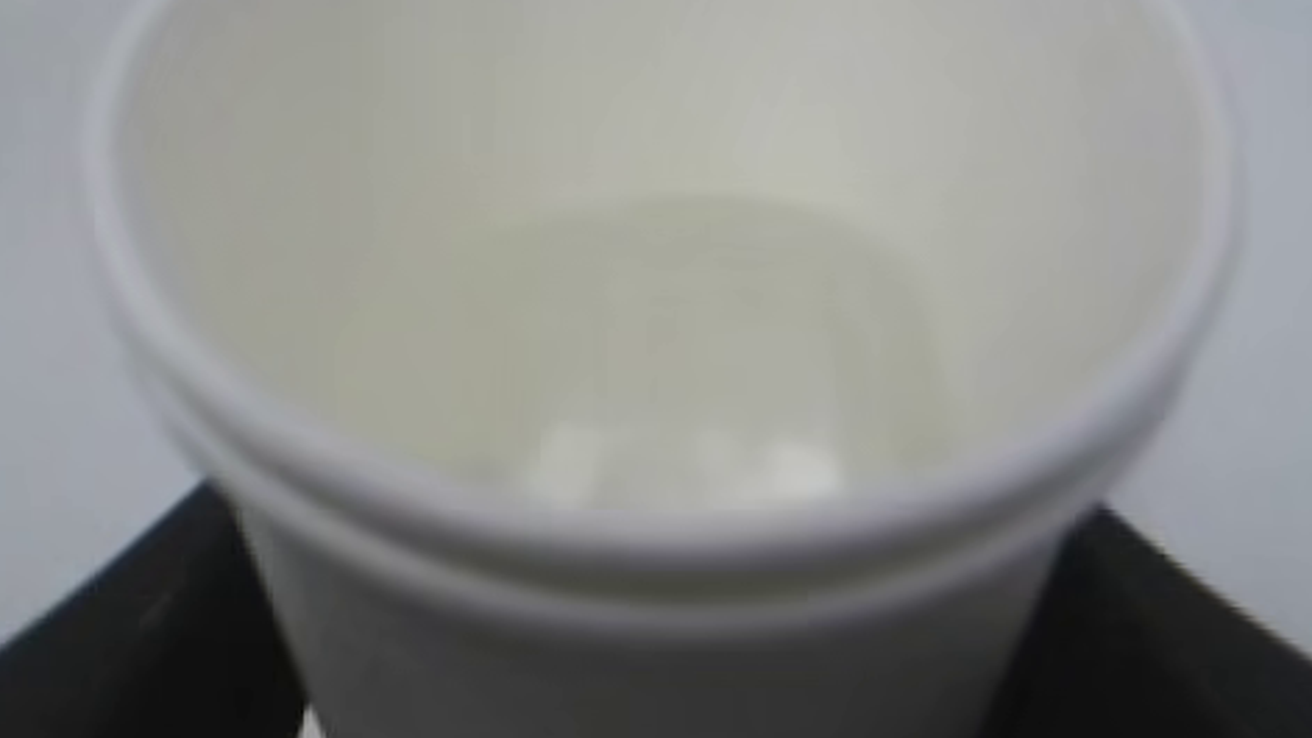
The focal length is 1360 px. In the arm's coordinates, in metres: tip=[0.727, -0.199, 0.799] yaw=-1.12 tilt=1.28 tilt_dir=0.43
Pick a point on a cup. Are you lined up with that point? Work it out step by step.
Cup: at (630, 736)
Going straight down, the gripper lands at: (597, 724)
Gap right in the picture ≈ -0.002 m
Gap up in the picture ≈ -0.037 m
Picture right, in the arm's axes = (cos(yaw), sin(yaw)) = (cos(-1.12), sin(-1.12)) = (0.436, -0.900)
Picture up, in the arm's axes = (-sin(yaw), cos(yaw)) = (0.900, 0.436)
Move = gap right · picture right + gap up · picture up = -0.002 · (0.436, -0.900) + (-0.037) · (0.900, 0.436) = (-0.034, -0.014) m
New position = tip + move = (0.727, -0.199) + (-0.034, -0.014) = (0.693, -0.213) m
Distance to move = √((-0.034)² + (-0.014)²) = 0.037 m
Lined up (within 0.02 m)? 0.037 ≥ 0.02, so no
